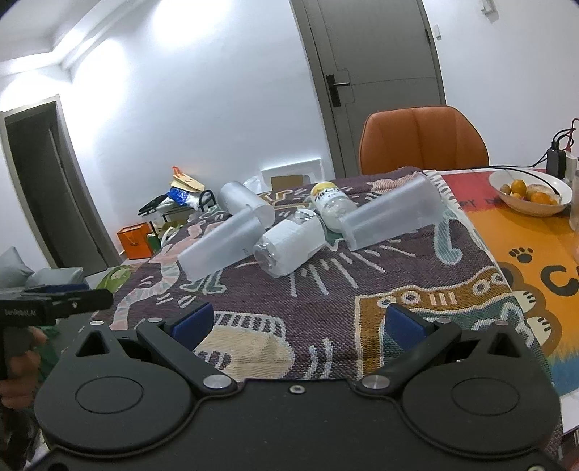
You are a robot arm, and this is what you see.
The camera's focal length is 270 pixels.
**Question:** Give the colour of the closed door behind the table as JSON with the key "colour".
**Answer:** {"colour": "grey"}

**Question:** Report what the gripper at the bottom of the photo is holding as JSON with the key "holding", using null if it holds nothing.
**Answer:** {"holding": null}

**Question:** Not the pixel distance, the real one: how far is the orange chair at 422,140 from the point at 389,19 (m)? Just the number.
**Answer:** 1.23

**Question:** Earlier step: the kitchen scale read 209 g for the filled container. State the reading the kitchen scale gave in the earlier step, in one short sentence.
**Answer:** The kitchen scale read 209 g.

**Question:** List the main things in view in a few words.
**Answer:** Table, patterned cloth, clear plastic containers, fruit bowl, chair, doors, black gripper

